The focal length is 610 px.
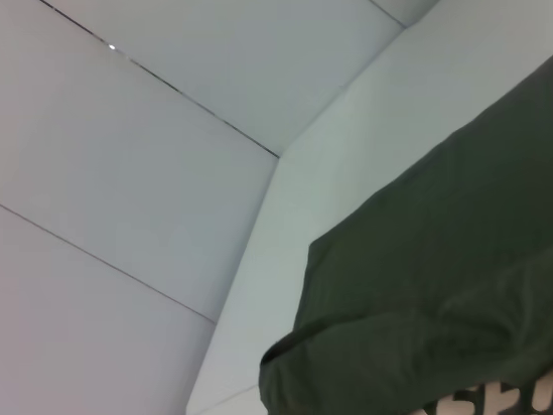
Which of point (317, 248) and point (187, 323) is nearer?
point (317, 248)

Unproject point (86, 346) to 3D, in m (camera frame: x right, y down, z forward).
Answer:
(-0.284, 0.207, 0.923)

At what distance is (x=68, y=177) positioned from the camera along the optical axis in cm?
100.7

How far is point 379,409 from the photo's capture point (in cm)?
48.9

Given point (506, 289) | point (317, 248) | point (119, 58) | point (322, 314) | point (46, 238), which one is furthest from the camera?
point (119, 58)

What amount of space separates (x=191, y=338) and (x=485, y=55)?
2.074ft

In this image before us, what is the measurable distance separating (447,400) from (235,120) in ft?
2.859

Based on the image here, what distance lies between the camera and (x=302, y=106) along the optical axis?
1.167 metres

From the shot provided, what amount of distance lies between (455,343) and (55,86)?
2.791ft

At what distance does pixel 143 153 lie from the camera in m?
1.097

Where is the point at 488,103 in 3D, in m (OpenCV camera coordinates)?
(0.215, -0.106, 0.619)

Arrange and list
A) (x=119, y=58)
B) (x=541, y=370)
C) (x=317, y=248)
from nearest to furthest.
(x=541, y=370) → (x=317, y=248) → (x=119, y=58)

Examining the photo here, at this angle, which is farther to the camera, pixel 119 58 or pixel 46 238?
pixel 119 58

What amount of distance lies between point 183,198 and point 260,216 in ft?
0.488

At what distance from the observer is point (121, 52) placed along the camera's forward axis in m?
1.142

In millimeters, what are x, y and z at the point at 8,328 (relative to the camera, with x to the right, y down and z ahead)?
(-378, 171, 876)

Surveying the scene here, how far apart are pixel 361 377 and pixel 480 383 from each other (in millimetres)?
150

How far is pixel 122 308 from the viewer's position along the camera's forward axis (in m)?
0.975

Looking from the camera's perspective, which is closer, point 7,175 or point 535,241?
point 535,241

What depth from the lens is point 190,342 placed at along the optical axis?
3.324ft

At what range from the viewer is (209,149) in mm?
1173

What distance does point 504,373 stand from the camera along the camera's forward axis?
39.2 cm

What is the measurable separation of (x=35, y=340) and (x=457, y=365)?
66.0 centimetres
